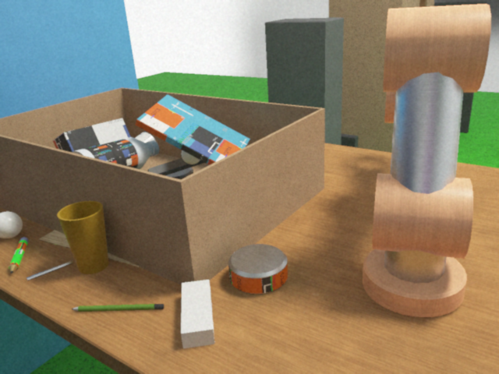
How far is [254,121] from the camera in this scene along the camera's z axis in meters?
0.959

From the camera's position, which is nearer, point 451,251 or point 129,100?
point 451,251

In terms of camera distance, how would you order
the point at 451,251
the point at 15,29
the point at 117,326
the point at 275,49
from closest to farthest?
the point at 451,251 → the point at 117,326 → the point at 15,29 → the point at 275,49

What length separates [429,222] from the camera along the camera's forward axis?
516mm

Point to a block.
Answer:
[196, 315]

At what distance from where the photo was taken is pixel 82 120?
3.616 feet

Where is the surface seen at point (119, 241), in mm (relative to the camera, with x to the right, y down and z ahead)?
(-206, 87, 705)

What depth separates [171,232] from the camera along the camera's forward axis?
2.019 ft

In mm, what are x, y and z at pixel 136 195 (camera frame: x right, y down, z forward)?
(-162, 13, 633)

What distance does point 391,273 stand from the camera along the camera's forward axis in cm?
58.1

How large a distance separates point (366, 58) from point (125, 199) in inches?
77.30

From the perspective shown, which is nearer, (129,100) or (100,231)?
(100,231)

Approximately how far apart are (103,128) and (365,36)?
1.696 metres

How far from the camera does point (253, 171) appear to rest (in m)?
0.695

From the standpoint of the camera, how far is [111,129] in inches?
40.13

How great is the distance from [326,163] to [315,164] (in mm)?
195

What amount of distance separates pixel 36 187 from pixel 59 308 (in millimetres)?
282

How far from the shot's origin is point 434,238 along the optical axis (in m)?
0.520
